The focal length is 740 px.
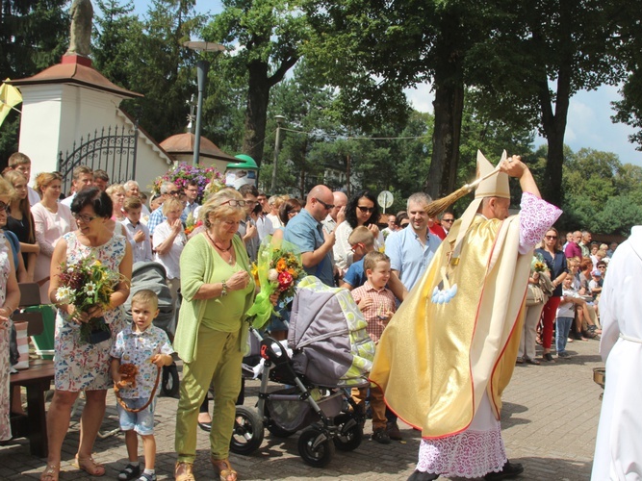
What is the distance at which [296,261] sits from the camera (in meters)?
5.91

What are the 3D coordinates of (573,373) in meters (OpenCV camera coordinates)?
(3.86, 2.04, 11.28)

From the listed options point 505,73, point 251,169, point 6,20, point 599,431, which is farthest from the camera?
point 6,20

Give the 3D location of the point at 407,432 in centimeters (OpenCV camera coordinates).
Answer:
(80, 178, 685)

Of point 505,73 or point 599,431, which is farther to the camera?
point 505,73

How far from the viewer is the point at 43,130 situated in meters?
13.5

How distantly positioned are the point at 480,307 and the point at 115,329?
8.35ft

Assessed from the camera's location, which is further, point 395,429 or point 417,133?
point 417,133

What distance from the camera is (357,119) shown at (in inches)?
1010

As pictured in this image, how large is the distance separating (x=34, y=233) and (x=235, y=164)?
1003 centimetres

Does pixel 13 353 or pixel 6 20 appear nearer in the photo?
pixel 13 353

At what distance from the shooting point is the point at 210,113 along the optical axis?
3837cm

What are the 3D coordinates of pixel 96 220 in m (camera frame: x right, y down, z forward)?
(-1.53, -0.13, 5.03)

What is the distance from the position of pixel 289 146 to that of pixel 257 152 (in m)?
34.3

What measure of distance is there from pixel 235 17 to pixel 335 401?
974 inches

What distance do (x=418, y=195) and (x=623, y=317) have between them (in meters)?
3.56

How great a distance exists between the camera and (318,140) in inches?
2452

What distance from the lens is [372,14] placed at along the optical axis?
22704 millimetres

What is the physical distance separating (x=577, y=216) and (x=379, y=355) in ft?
150

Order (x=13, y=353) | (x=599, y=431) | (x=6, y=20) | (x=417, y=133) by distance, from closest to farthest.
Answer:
(x=599, y=431), (x=13, y=353), (x=6, y=20), (x=417, y=133)

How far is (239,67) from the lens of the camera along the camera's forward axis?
93.2 ft

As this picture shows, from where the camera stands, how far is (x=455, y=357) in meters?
5.00

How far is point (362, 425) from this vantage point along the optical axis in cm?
609
